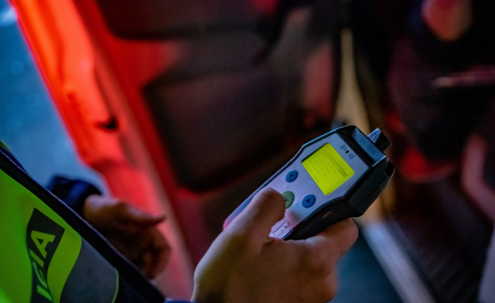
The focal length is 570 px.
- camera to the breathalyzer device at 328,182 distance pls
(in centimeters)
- about 42.8 cm
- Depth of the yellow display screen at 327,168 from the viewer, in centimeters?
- about 43.6 cm
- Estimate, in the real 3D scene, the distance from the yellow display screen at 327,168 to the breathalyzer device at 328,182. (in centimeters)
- about 1.3 cm
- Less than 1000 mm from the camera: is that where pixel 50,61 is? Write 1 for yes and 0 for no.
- 1
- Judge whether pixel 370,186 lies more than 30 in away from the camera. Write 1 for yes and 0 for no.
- 0
